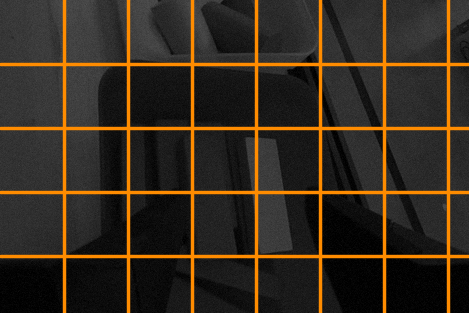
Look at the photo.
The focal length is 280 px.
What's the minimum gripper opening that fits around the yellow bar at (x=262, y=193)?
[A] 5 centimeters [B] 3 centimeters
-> B
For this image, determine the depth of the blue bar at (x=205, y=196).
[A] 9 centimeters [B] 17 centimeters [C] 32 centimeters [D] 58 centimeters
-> B
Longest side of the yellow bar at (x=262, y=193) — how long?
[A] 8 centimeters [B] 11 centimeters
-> A
